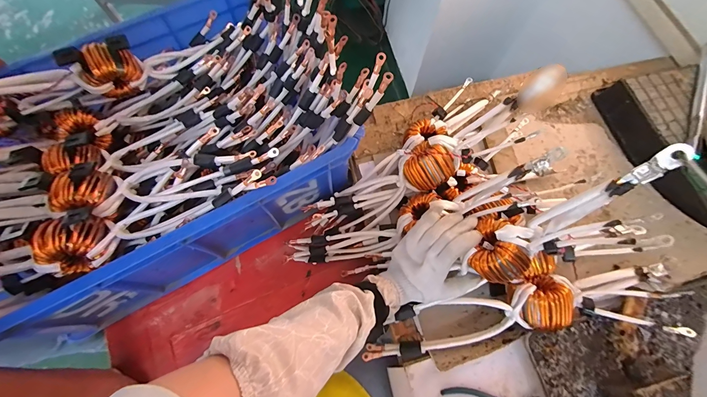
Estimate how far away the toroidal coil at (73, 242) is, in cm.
40.8
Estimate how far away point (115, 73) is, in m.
0.492
